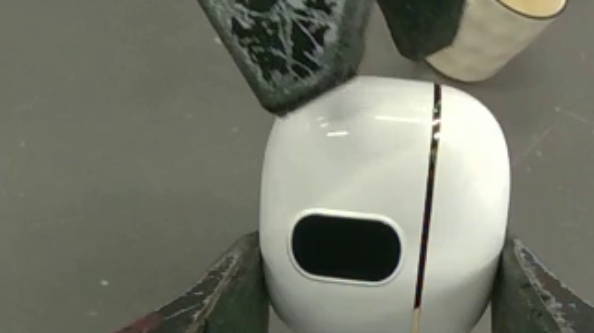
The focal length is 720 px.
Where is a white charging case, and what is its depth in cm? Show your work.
Location: (387, 173)
Edge pixels: (262, 205), (506, 221)
Apparent span = √((506 - 262)² + (221 - 205)²) = 245 px
Physical span ≈ 4.3 cm
Depth = focal length · physical span / apparent span = 720 · 4.3 / 245 = 12.6 cm
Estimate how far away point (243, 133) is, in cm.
42.3
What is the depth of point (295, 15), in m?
0.092
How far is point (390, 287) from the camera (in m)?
0.127
